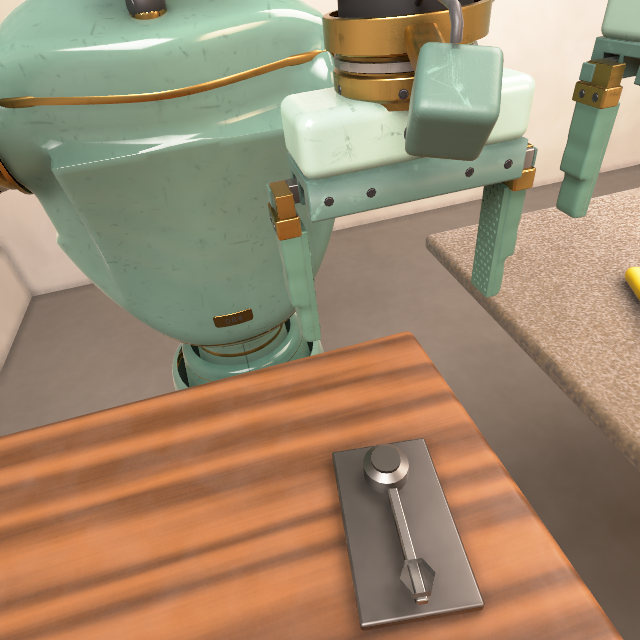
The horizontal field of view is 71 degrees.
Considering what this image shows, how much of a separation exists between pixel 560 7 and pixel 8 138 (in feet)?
8.06

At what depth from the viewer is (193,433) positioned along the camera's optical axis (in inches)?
20.29

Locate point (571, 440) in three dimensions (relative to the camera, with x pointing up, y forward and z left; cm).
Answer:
(-35.1, 129.1, -73.2)

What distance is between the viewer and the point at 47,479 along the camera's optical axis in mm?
486

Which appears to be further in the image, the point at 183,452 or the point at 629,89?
the point at 629,89

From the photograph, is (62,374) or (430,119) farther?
(62,374)

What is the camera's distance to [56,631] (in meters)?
0.37

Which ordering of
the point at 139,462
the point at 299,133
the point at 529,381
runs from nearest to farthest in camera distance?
the point at 299,133
the point at 139,462
the point at 529,381

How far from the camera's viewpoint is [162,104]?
0.45 metres

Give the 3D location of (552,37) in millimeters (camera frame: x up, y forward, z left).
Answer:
(1336, 2098, -1100)

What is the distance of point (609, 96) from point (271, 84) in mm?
341

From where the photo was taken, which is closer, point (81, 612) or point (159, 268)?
point (81, 612)

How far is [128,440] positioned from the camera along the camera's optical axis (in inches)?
20.33

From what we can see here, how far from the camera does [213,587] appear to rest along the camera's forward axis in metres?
0.39

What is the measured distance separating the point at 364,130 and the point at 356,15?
42 mm

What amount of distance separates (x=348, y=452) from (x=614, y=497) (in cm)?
105.8

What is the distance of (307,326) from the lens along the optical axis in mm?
264

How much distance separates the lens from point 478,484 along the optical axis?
43.5 centimetres

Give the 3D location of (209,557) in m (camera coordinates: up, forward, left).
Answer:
(-0.217, 0.405, 0.101)

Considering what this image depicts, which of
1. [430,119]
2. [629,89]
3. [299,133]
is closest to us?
[430,119]

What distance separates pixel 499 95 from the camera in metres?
0.12

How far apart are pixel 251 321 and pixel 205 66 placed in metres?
0.36

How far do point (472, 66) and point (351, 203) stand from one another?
0.300 ft
